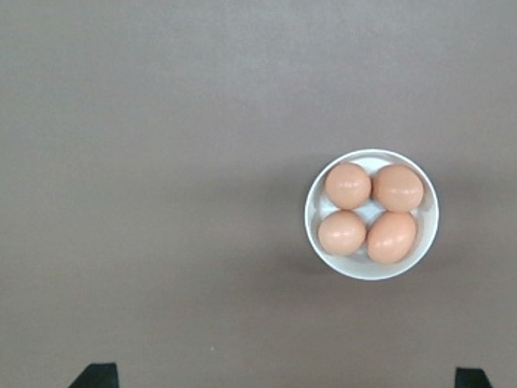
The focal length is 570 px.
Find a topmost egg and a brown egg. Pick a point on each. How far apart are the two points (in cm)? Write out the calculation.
Topmost egg: pixel (346, 180), depth ~ 50.1 cm
Brown egg: pixel (392, 235), depth ~ 51.0 cm
Gap across the image ~ 6.4 cm
Depth gap = 51.0 - 50.1 = 0.9 cm
Total distance = sqrt(gap across the image**2 + depth gap**2) = sqrt(6.4**2 + 0.9**2) = 6.5 cm
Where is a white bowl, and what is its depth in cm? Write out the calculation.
Location: (360, 266)
Opposite edges: (305, 214), (438, 214)
Apparent size = 438 - 305 = 133 px
True size ~ 12.1 cm
Depth = focal length * true size / apparent size = 570 * 12.1 / 133 = 51.9 cm
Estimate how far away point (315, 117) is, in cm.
54.4
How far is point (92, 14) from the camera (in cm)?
52.7
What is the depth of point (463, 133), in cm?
54.8
